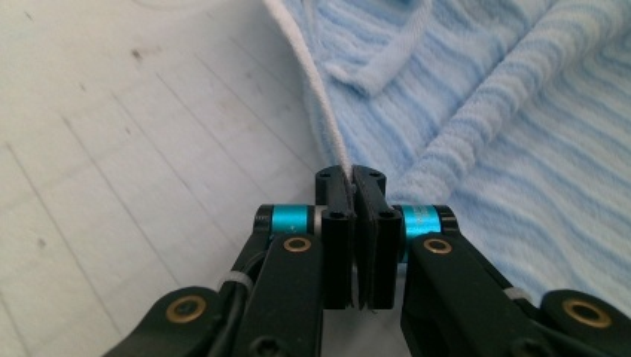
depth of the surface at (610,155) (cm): 14.2
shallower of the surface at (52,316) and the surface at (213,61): surface at (52,316)
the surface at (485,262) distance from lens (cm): 7.0
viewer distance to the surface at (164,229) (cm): 10.9
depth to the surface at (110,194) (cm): 11.3
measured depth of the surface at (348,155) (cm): 11.6
